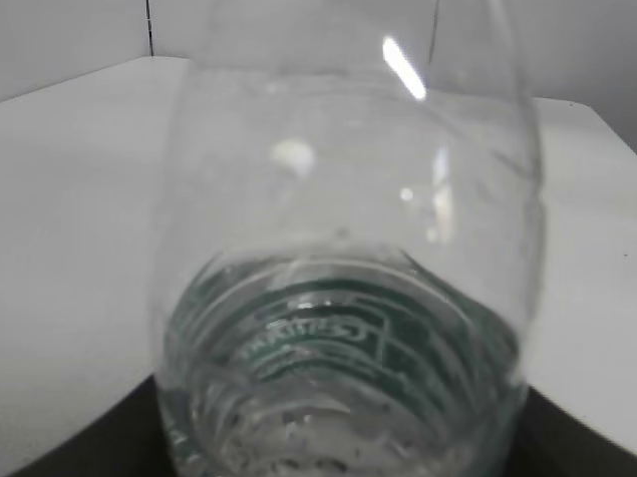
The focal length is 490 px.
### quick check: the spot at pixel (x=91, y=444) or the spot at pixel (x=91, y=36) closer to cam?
spot at pixel (x=91, y=444)

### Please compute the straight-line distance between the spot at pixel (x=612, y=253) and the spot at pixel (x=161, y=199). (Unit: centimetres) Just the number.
28.6

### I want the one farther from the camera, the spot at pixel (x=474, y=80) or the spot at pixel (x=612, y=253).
spot at pixel (x=474, y=80)

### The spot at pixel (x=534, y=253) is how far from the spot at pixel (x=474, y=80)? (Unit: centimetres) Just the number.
34.5

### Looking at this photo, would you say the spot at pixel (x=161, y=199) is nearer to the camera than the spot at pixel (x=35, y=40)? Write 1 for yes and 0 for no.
1

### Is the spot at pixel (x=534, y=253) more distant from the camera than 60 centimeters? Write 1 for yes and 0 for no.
0

